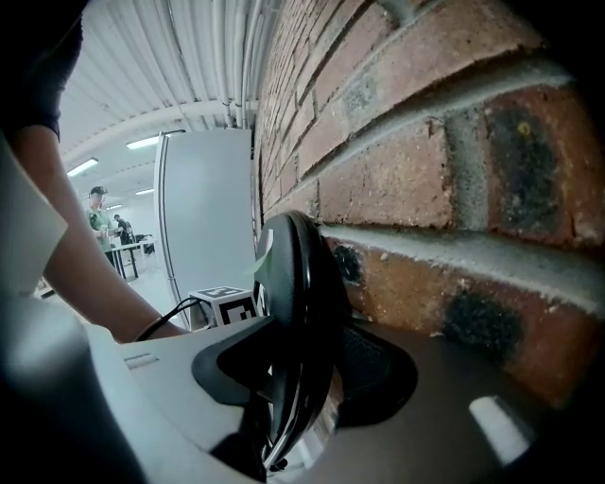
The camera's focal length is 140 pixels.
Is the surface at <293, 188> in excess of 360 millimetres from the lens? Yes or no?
no

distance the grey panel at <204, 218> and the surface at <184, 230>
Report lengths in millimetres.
about 126 millimetres

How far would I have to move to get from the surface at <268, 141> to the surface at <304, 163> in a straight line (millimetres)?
about 406 millimetres

